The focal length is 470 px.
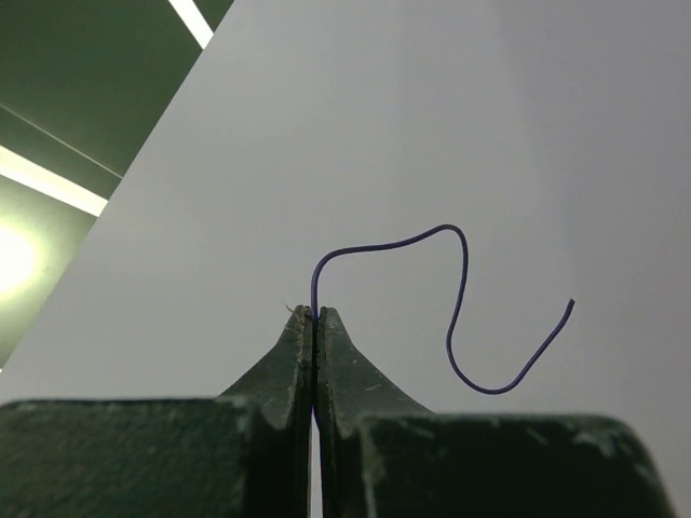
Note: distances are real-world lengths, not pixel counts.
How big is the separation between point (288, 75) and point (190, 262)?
24.6 centimetres

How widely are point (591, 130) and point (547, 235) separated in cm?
11.9

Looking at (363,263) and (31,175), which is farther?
(31,175)

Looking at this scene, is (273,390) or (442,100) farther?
(442,100)

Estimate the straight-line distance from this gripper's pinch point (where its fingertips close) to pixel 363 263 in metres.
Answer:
0.349

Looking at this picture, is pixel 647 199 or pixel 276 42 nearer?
pixel 647 199

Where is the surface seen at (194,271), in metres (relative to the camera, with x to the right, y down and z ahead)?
(-0.171, 0.014, 0.517)

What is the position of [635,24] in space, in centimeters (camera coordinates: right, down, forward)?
(30.1, -24.4, 49.9)

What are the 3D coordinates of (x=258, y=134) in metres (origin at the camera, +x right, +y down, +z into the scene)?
(-0.101, -0.144, 0.534)

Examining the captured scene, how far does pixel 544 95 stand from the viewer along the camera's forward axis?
50.0 cm

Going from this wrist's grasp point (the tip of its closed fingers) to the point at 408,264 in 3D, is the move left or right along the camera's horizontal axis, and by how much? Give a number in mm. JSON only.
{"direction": "right", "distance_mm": 74}

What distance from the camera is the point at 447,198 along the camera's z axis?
1.629 feet

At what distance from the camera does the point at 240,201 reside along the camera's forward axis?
52.4 centimetres

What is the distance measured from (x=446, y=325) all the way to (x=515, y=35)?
1.060ft

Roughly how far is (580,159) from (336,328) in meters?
0.450

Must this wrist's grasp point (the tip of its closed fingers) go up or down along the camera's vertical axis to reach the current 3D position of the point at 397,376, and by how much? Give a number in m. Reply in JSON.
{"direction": "down", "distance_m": 0.099}

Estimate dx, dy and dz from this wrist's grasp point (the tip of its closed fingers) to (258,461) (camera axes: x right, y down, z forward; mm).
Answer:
(2, -2, -110)

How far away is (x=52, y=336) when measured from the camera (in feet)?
1.711

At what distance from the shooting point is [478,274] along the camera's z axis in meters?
0.480

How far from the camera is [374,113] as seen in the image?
0.522m

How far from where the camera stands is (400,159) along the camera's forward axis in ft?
1.672

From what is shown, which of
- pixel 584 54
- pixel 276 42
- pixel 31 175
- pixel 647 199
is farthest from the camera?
pixel 31 175

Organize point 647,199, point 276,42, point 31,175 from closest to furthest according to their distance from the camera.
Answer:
point 647,199, point 276,42, point 31,175

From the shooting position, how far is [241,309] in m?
0.504

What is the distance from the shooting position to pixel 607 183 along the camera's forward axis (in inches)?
18.77

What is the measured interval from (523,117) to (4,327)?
139.4 cm

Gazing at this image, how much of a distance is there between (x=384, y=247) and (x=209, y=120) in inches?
10.17
